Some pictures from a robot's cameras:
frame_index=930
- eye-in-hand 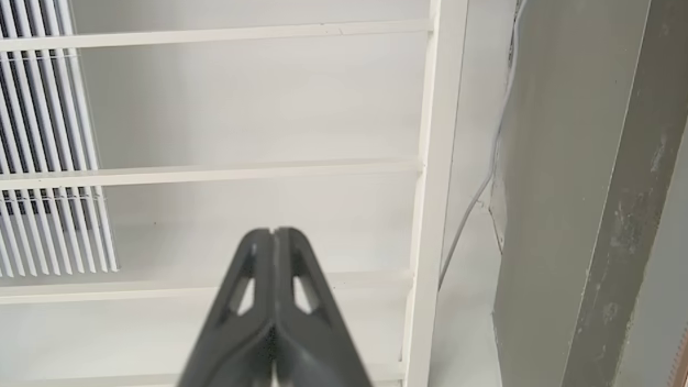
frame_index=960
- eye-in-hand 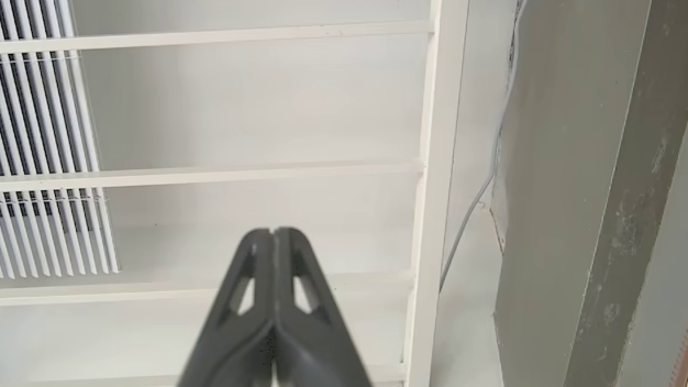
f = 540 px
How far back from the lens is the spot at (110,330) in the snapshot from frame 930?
Depth: 95.0 cm.

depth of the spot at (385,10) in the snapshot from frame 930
About 94.9 cm from the camera.

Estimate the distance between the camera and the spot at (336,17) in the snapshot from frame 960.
Somewhere near 94.1 cm.

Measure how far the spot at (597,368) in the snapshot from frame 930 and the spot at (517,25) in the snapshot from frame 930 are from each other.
Looks like 53.4 cm.

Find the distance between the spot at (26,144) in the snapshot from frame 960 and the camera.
The depth is 74.2 cm.

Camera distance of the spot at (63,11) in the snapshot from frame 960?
The camera is 69.1 cm from the spot at (63,11) in the snapshot from frame 960.

